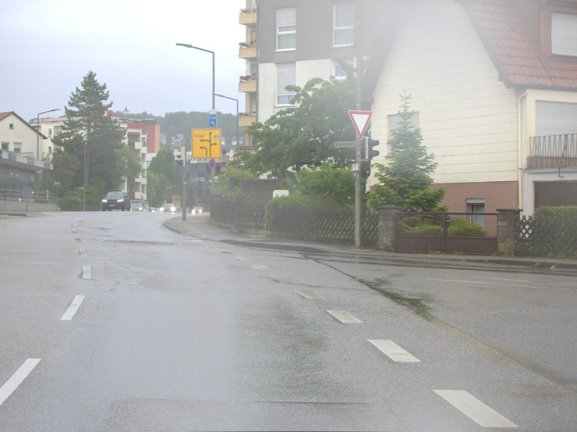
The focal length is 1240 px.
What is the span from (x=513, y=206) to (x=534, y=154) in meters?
1.53

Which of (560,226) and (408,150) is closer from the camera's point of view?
(560,226)

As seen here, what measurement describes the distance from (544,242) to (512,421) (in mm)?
20439

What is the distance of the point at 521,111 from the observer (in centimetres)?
3282

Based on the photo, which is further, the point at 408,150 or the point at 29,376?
the point at 408,150

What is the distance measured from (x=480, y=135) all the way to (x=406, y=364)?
24.2 metres

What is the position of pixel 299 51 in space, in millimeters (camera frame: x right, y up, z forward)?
(570, 8530, 64333)

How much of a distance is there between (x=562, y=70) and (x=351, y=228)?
23.4 feet

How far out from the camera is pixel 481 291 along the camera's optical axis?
18.8m

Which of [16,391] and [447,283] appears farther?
[447,283]

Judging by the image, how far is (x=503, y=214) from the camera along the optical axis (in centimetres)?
2920

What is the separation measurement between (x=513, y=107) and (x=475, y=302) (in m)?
17.0

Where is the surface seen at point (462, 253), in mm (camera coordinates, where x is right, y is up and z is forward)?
(4204, -891, 29829)

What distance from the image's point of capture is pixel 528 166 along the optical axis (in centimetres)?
3273

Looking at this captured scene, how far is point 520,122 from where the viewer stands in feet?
108

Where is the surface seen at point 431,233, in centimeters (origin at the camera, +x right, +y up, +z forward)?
(361, -43, 3127)

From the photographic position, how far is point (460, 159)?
35334mm

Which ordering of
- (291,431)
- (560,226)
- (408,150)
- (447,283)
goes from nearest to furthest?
(291,431) < (447,283) < (560,226) < (408,150)

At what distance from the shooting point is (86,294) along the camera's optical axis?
16699 mm

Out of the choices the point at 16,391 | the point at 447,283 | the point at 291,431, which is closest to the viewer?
the point at 291,431

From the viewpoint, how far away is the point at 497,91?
33.7 meters

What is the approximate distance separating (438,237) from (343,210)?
3.32m

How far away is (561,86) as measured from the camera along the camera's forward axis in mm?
32720
